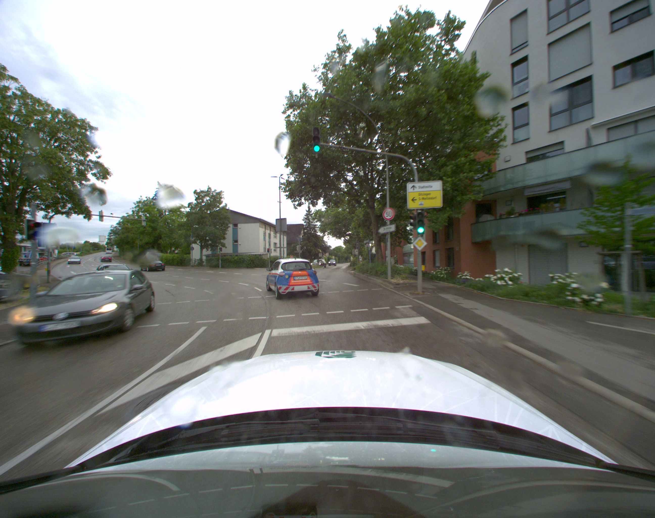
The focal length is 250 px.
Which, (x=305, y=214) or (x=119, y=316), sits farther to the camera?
(x=305, y=214)

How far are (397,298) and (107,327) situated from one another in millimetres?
8138

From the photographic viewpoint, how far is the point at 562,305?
22.8 ft

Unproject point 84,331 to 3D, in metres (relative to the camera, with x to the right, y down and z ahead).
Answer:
(-5.46, 1.62, 5.41)

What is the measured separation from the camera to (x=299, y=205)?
53.6 ft

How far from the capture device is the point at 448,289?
9735 mm

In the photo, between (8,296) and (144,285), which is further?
(8,296)

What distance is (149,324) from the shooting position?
6.31 m

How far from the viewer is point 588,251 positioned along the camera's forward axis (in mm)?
13218

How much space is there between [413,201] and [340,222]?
33.7 m

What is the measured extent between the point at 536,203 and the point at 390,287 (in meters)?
11.7

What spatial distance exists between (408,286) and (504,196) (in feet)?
34.3

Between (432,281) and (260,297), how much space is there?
9.24 m

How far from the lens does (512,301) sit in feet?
24.0

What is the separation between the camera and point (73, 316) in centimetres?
530

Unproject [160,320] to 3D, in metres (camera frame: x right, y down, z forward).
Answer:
(-4.76, 1.71, 6.79)

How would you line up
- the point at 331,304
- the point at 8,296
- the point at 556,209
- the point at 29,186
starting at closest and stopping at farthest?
the point at 331,304 < the point at 8,296 < the point at 556,209 < the point at 29,186

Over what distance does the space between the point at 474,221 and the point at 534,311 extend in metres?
12.4

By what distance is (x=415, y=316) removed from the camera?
601cm

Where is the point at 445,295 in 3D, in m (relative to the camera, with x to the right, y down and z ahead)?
(3.98, 1.30, 8.59)

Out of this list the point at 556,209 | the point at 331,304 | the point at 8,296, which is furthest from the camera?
the point at 556,209

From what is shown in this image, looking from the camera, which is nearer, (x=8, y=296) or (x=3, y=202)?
(x=8, y=296)

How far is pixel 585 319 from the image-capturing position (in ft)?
16.9
